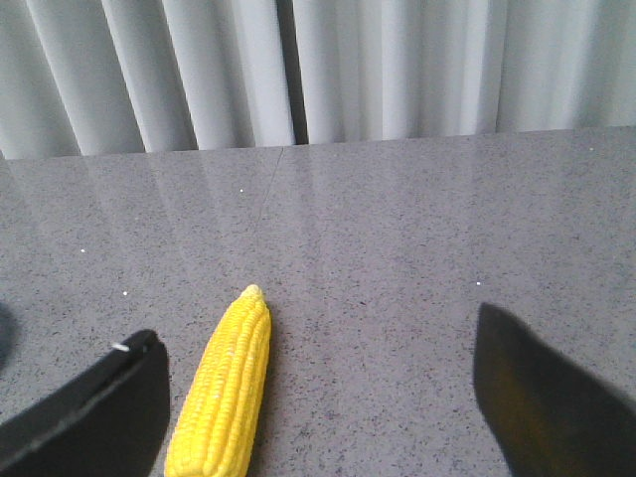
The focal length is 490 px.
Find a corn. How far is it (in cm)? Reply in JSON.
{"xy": [213, 437], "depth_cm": 28.4}
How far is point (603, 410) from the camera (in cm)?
7.5
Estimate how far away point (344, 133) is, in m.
0.766
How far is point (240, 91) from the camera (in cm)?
74.7
